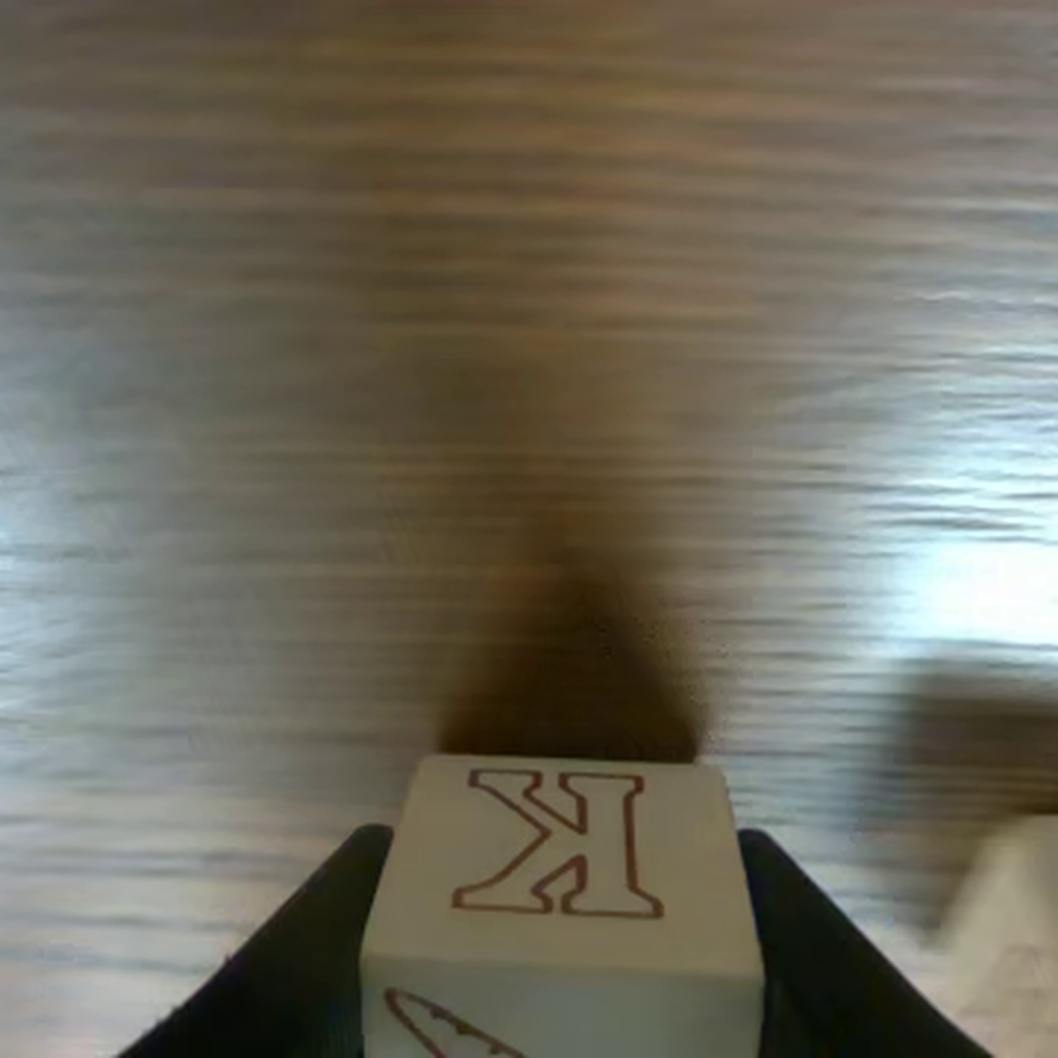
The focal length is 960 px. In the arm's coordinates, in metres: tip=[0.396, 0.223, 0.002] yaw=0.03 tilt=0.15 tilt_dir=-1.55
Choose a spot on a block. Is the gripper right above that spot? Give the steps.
Block: at (559, 941)
Going straight down, the gripper lands at: (554, 802)
Offset right in the image ≈ 0.000 m
Offset up in the image ≈ 0.015 m, after correcting for the viewing angle (in raw pixels, the point is below the landing spot)
Image right, in the arm's axes = (cos(yaw), sin(yaw)) = (cos(0.03), sin(0.03)) = (1.000, 0.030)
Image up, in the arm's axes = (-sin(yaw), cos(yaw)) = (-0.030, 1.000)
Move = offset right × image right + offset up × image up = 0.000 × (1.000, 0.030) + 0.015 × (-0.030, 1.000) = (0.000, 0.015) m
New position = tip + move = (0.396, 0.223) + (0.000, 0.015) = (0.396, 0.238) m
Length of the move = √(0.000² + 0.015²) = 0.015 m
Lined up (within 0.02 m)? 0.015 < 0.02, so yes
